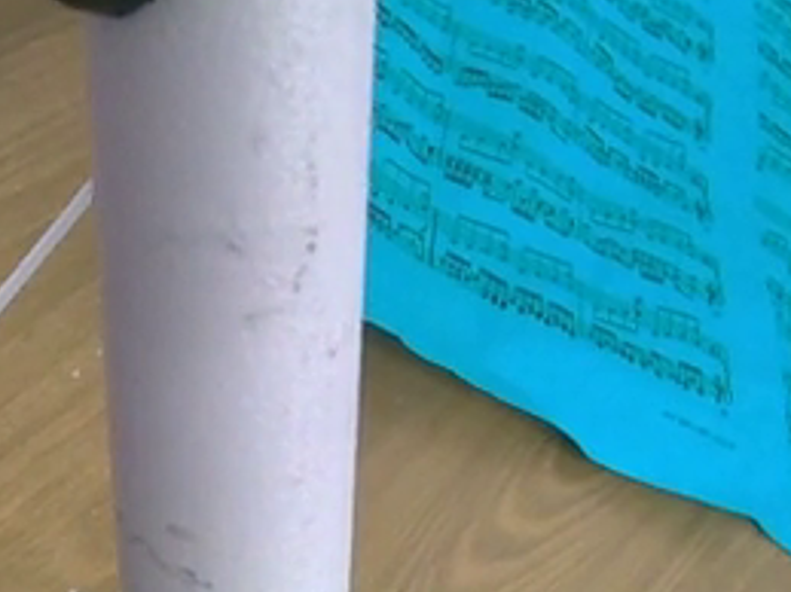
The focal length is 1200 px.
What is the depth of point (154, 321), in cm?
6.2
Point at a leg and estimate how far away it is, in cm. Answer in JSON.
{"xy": [233, 86], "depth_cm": 5.6}
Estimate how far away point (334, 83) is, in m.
0.058
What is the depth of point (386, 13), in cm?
37.6
